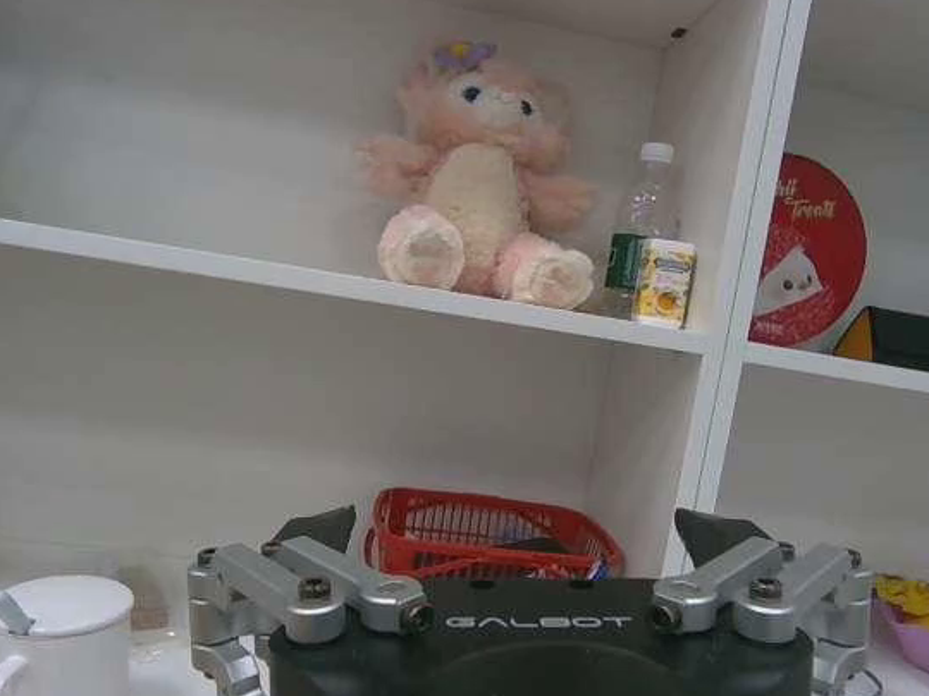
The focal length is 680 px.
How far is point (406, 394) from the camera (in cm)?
78.6
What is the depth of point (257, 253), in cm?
74.8
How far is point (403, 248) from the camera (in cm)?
56.0
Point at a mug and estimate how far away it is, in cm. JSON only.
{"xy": [49, 672], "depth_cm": 41.5}
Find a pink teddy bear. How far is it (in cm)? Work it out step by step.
Location: (475, 181)
Edges: (369, 176), (568, 176)
Apparent size = 568 − 369 = 199 px
Real size ≈ 20.2 cm
Depth = focal length × real size / apparent size = 680 × 20.2 / 199 = 69.0 cm
